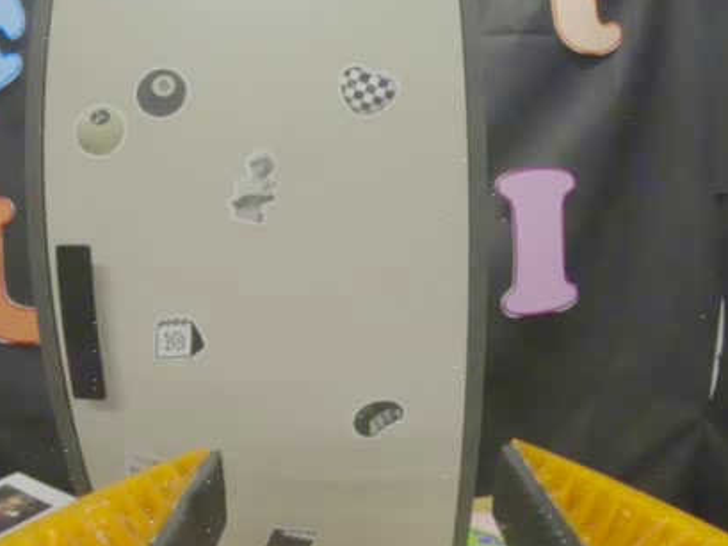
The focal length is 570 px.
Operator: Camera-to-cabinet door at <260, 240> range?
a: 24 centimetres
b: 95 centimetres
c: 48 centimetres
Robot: c
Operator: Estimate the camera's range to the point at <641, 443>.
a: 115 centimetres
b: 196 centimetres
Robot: a
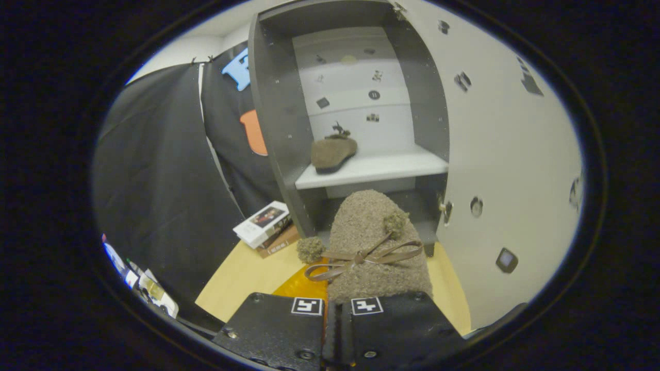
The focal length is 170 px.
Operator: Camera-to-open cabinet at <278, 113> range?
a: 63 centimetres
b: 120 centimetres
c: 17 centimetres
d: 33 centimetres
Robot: d
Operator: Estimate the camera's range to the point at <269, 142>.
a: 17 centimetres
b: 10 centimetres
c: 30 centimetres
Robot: c
